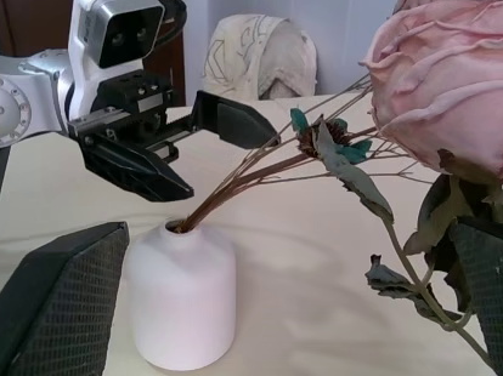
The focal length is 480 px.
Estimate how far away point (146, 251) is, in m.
0.31
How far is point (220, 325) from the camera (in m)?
0.33
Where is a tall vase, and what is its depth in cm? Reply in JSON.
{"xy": [180, 274], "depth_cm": 30.3}
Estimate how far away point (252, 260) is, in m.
0.46
